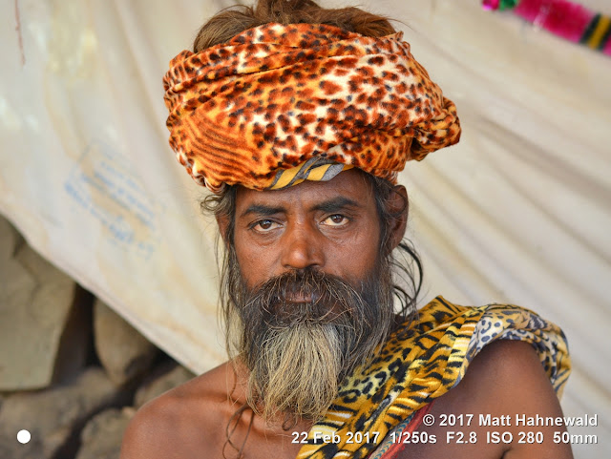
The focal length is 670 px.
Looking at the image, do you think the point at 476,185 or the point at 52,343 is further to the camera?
the point at 52,343

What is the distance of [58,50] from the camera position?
3150mm

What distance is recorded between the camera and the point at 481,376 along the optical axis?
1778 millimetres

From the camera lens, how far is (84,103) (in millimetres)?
3168

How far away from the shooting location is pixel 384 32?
5.95ft

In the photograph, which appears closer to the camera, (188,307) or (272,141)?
(272,141)

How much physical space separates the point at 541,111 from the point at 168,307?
6.22ft

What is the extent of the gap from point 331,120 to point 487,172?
115cm

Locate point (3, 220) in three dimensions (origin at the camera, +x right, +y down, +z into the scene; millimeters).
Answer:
(-1683, -48, 3752)

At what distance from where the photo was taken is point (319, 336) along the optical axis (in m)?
1.74

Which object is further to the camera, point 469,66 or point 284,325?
point 469,66

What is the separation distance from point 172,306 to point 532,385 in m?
1.93

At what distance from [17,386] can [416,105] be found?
2733mm

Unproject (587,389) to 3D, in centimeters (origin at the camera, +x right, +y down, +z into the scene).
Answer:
(109, 62, 261)

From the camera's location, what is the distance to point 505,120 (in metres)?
2.45

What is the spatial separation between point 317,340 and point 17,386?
2353mm

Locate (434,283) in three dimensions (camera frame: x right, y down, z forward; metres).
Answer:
(0.54, 0.23, 2.84)

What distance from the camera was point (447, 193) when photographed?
8.91ft

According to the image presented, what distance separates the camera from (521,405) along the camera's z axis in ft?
5.60

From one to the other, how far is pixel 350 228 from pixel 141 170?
5.34 feet

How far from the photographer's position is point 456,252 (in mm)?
2756

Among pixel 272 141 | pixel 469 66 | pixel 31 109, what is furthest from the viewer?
pixel 31 109

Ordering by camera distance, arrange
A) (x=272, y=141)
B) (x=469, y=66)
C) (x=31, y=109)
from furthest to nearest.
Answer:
1. (x=31, y=109)
2. (x=469, y=66)
3. (x=272, y=141)
